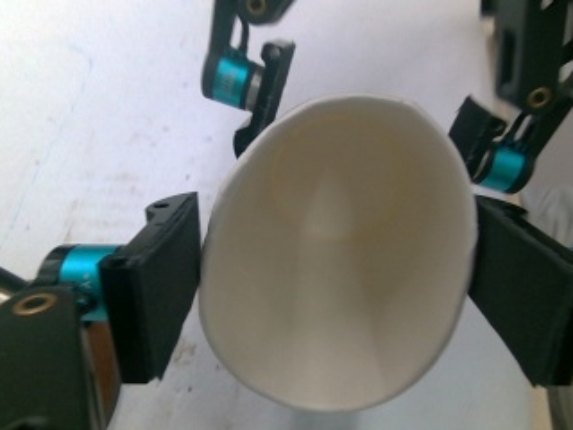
the spot at (237,291) depth: 0.10 meters
the spot at (464,54) z distance from camera: 0.29 meters
the spot at (15,160) camera depth: 0.27 meters
the spot at (158,33) distance from viewpoint: 0.32 meters
camera depth of the spot at (301,353): 0.10 meters
lens-to-spot at (160,296) distance: 0.08 meters
camera depth of the spot at (240,350): 0.10 meters
